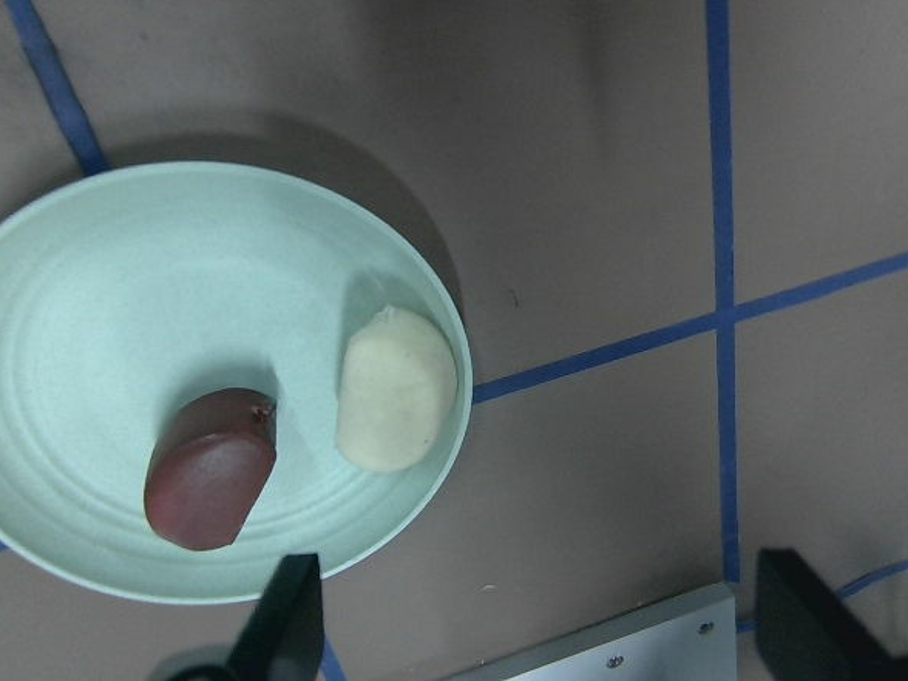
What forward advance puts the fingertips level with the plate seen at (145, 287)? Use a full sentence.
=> The gripper's remaining advance to be level with the plate seen at (145, 287) is 11.5 cm.
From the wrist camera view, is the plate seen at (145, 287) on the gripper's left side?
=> yep
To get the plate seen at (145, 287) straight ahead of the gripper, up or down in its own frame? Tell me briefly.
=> Move the gripper up.
